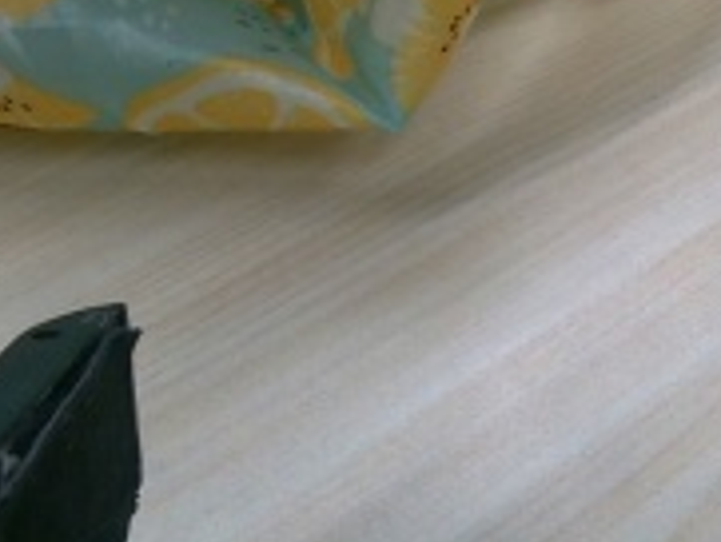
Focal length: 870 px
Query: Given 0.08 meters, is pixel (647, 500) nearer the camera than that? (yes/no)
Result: No
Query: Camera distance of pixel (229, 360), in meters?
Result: The depth is 0.152 meters.
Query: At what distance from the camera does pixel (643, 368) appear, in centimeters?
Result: Close to 14.9 centimeters.
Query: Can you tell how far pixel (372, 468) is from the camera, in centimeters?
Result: It's about 14.0 centimeters away.
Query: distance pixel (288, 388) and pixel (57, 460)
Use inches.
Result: About 2.9 inches apart.
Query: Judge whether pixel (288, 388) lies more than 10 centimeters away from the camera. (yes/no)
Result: Yes
